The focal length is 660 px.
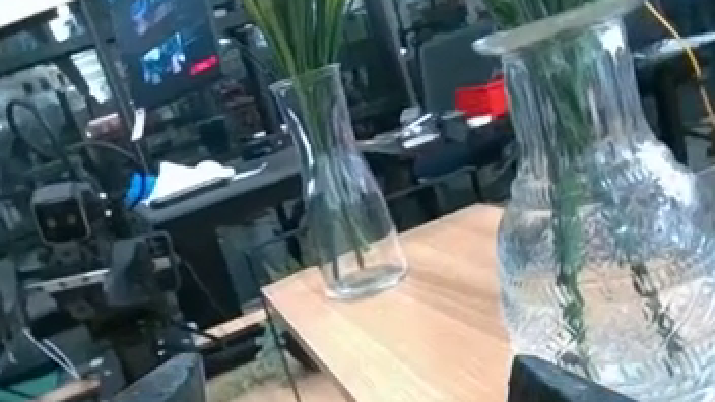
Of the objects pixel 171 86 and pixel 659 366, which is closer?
pixel 659 366

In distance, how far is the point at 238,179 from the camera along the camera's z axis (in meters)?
1.33

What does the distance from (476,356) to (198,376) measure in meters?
0.23

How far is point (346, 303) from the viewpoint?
1.382 ft

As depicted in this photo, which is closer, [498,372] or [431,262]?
[498,372]

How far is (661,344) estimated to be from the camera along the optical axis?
20.6cm

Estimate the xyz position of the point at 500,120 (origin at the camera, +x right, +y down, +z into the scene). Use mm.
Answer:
(537, -298, 2585)

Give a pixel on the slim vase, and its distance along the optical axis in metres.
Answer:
[342,185], 0.415 metres

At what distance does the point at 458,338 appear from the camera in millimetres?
327

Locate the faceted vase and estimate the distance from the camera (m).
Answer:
[618,248], 0.202 m

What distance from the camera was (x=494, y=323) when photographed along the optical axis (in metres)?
0.33

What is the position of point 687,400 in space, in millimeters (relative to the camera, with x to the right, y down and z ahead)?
(104, 63, 209)

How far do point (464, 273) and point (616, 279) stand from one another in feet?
0.70

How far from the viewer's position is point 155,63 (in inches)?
57.72

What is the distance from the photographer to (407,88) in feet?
13.21

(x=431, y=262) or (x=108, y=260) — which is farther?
(x=108, y=260)

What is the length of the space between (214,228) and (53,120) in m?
2.51

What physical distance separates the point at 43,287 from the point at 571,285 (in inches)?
19.78

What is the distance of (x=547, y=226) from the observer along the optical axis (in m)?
0.21
